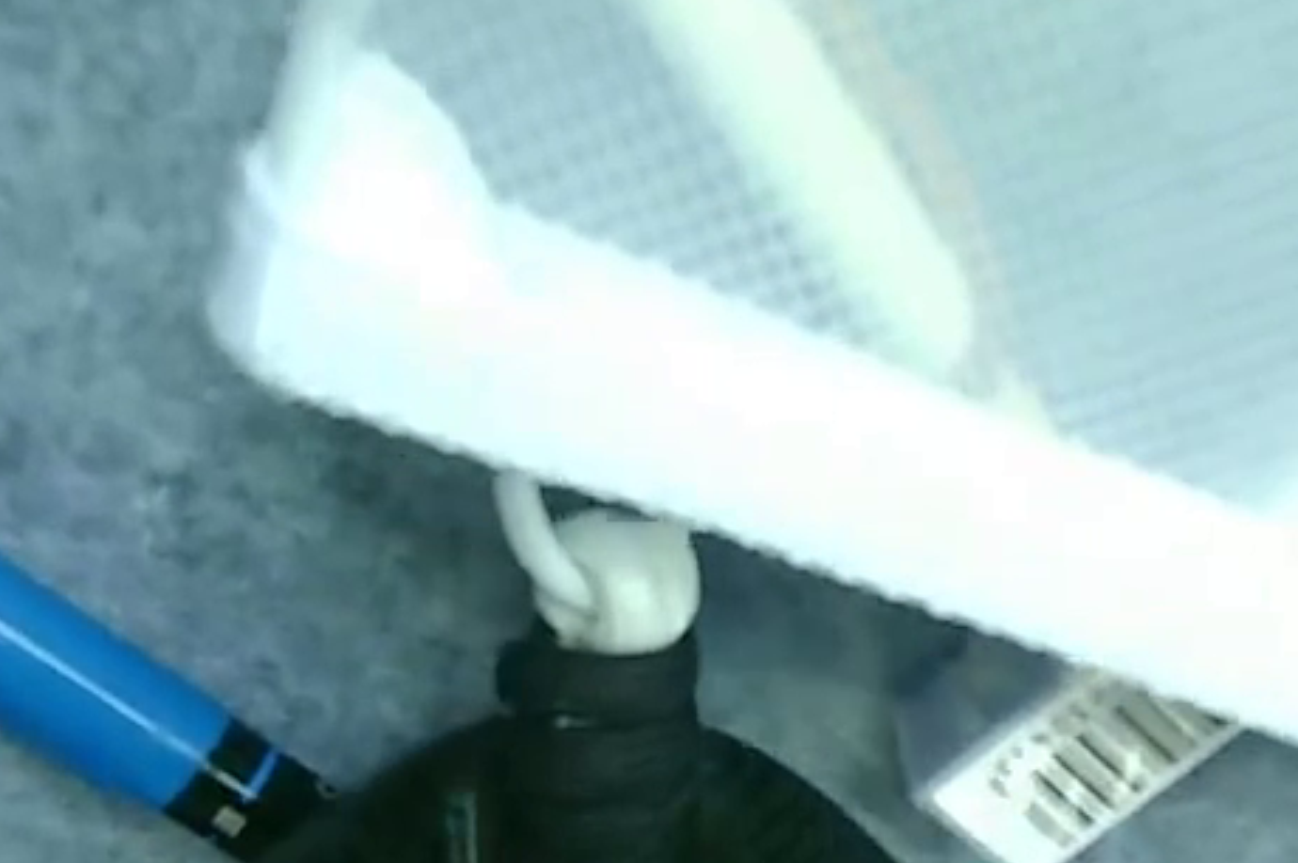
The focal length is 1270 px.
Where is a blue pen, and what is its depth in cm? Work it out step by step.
Position in the image: (15, 650)
Edge pixels: (8, 731), (85, 616)
Apparent size = sqrt((85 - 8)^2 + (731 - 616)^2) = 138 px
Actual size ≈ 1.2 cm
Distance = focal length * actual size / apparent size = 1270 * 1.2 / 138 = 11.0 cm
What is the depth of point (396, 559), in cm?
11.9
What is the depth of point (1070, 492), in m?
0.08
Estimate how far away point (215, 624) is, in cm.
12.2
